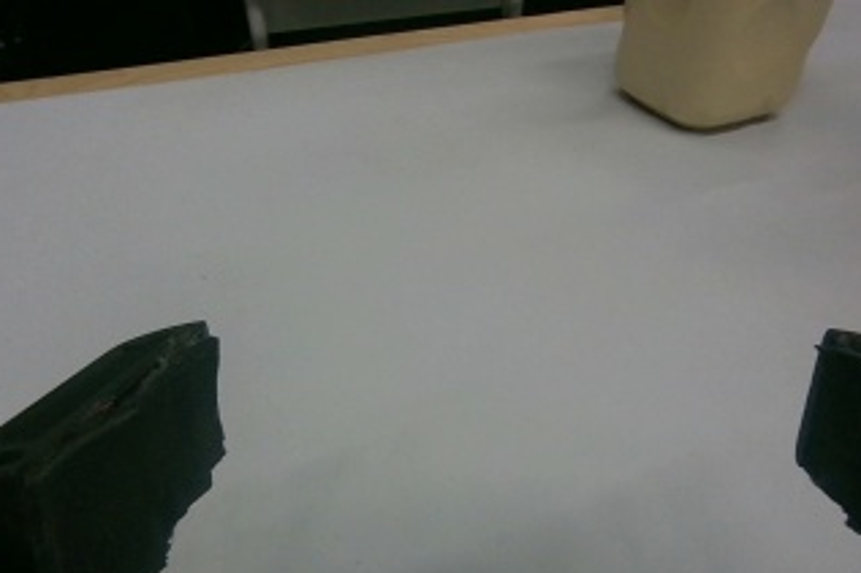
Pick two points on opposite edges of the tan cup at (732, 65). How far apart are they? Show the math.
Real size ≈ 9.6 cm
Edge pixels: (617, 65), (802, 65)
Apparent size = 802 − 617 = 185 px
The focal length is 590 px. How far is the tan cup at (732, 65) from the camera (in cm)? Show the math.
Depth = focal length × real size / apparent size = 590 × 9.6 / 185 = 30.6 cm
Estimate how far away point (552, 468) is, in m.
0.167
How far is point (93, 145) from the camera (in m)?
0.303
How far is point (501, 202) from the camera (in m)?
0.269
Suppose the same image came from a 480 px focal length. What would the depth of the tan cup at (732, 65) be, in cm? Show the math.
Depth = focal length × real size / apparent size = 480 × 9.6 / 185 = 24.9 cm
